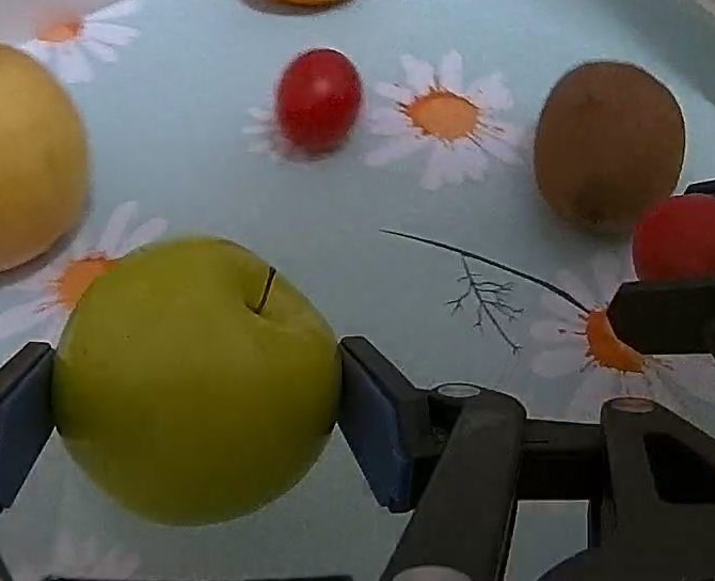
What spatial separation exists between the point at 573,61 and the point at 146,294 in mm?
230

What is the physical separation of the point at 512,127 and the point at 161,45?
0.14 m

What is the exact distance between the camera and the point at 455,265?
241 mm

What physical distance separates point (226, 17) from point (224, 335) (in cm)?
22.1

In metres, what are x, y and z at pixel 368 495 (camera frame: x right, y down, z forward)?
(0.004, 0.052, 0.198)

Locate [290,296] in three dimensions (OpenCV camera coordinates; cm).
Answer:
(-1.1, 0.1, 13.7)

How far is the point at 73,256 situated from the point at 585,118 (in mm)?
164

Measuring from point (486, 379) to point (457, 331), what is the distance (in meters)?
0.02

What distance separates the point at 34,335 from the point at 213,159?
86mm

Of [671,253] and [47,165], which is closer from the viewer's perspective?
[671,253]

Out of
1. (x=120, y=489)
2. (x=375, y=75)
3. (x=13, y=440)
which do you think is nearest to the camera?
(x=13, y=440)

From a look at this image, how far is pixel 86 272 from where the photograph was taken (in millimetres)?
234

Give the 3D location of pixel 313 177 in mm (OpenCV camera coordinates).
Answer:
(-14, -37, 261)

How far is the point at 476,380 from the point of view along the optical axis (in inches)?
8.59

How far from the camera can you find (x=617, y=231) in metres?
0.24

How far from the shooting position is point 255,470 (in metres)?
0.13

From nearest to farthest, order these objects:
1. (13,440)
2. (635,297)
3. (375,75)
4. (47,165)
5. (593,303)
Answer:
(13,440), (635,297), (47,165), (593,303), (375,75)

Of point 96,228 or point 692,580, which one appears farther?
point 96,228

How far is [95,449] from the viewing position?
127 millimetres

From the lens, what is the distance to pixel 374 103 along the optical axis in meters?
0.28

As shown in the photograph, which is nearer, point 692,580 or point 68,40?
point 692,580

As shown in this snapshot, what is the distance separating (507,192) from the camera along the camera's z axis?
0.26 meters

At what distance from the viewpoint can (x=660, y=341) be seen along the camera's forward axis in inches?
6.50
